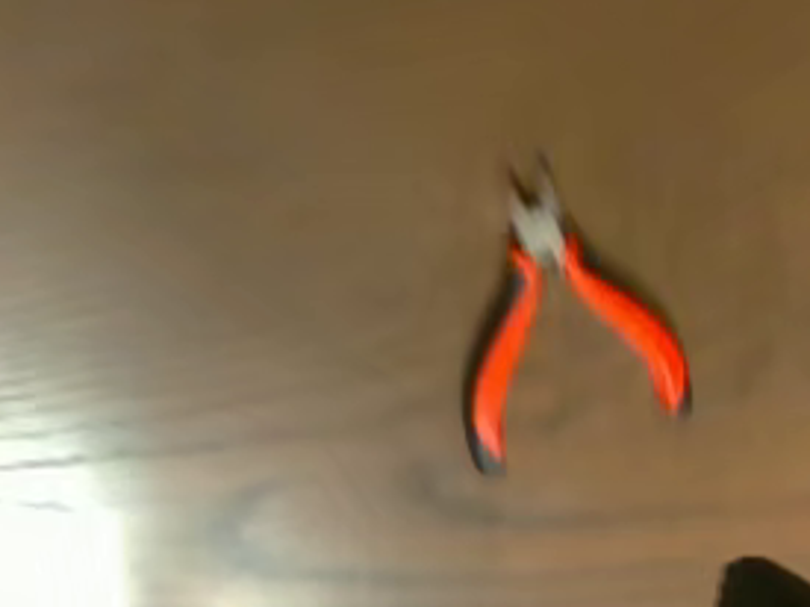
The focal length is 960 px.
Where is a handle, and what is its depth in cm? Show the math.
Position in the image: (516, 296)
Endpoints: (475, 464), (521, 251)
Span in pixels = √((521 − 475)² + (464 − 251)²) = 218 px
True span ≈ 7.8 cm
Depth = focal length × true span / span in pixels = 960 × 7.8 / 218 = 34.3 cm
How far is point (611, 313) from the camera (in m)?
0.34
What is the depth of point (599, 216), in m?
0.34
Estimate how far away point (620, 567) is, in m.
0.37
